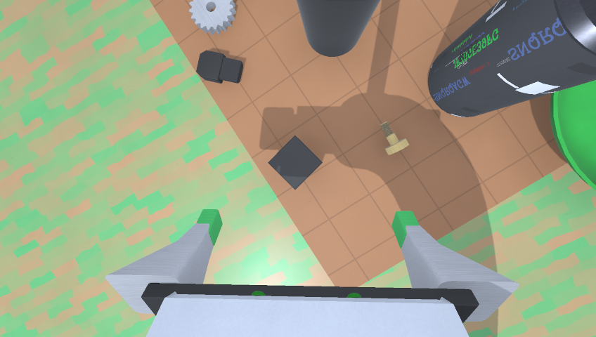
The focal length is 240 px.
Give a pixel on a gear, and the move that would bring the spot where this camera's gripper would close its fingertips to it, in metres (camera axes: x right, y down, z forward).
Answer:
(214,17), offset (-0.083, -0.170, 0.090)

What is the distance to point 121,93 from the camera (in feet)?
0.791

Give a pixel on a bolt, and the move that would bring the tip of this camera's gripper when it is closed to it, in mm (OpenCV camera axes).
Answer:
(393, 140), offset (79, -52, 75)

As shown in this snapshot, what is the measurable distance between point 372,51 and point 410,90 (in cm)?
5.1

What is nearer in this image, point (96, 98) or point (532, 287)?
point (532, 287)

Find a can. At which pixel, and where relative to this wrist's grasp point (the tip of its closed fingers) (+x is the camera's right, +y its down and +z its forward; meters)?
(516, 56), offset (0.110, -0.086, -0.008)

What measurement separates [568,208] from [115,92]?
442 mm

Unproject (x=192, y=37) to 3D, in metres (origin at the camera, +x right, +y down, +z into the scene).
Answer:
(-0.104, -0.130, 0.233)

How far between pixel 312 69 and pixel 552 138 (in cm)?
22.2

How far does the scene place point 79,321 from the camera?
250 mm

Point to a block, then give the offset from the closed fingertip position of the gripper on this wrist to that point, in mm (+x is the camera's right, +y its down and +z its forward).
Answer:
(294,162), offset (-7, -32, 63)

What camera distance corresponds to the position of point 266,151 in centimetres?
23.0

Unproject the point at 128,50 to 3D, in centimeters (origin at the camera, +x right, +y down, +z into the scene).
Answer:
(-17.2, -11.9, 23.9)

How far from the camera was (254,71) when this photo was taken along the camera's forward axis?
0.752 ft

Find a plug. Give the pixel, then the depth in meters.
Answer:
(218, 67), 0.220 meters

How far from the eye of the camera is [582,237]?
0.684 ft

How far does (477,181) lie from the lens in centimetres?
21.5

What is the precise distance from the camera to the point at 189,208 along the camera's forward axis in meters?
0.238

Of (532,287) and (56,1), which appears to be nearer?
(532,287)

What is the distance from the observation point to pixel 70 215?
0.248 meters

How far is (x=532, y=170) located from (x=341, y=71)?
19.2 cm

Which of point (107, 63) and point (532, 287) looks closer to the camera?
point (532, 287)
